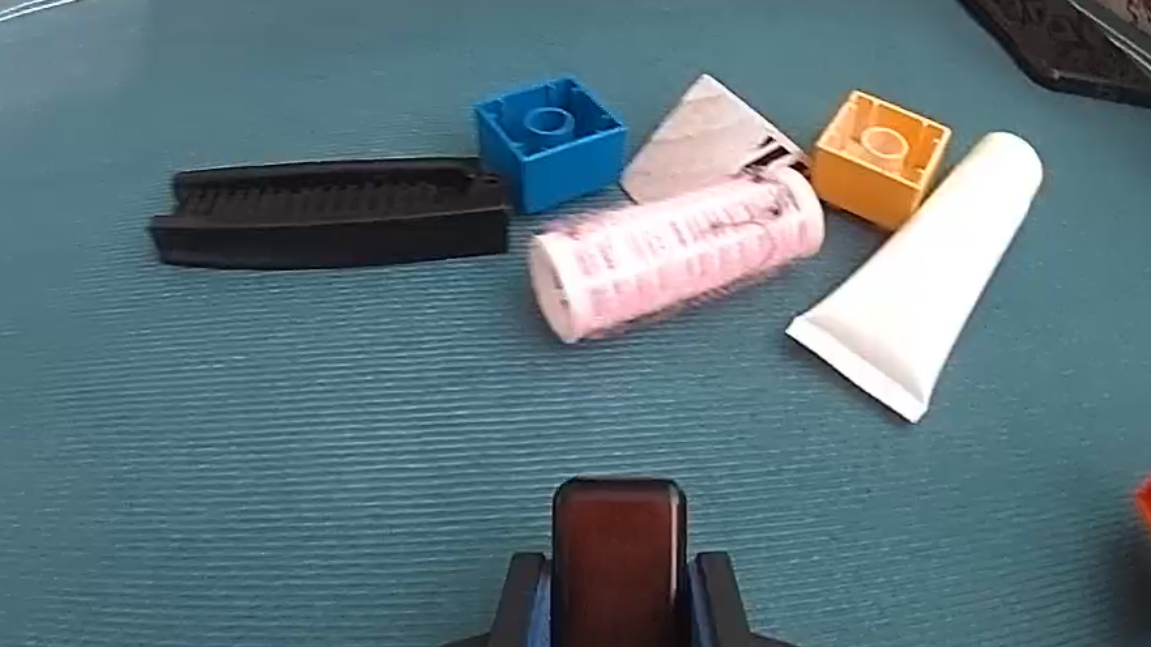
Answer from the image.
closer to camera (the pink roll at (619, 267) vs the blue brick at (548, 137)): pink roll
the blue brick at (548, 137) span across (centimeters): 4
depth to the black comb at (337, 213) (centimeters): 20
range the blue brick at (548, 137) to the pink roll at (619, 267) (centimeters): 5
